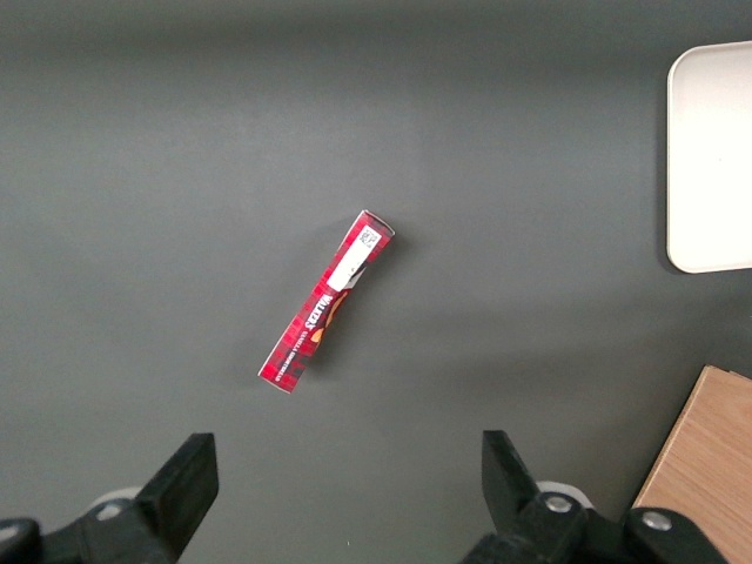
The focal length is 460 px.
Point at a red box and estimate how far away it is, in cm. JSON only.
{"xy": [328, 302], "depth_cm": 49.5}
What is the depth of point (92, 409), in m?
0.587
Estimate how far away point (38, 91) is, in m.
0.522
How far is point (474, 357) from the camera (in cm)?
58.1
